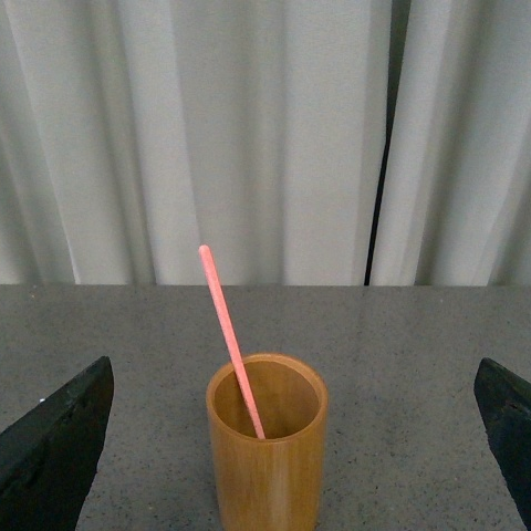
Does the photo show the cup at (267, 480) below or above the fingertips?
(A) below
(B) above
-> (A) below
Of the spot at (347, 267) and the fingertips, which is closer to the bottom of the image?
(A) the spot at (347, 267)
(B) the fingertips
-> (B) the fingertips
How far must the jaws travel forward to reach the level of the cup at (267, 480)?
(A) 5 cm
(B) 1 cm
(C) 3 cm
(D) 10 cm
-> (D) 10 cm
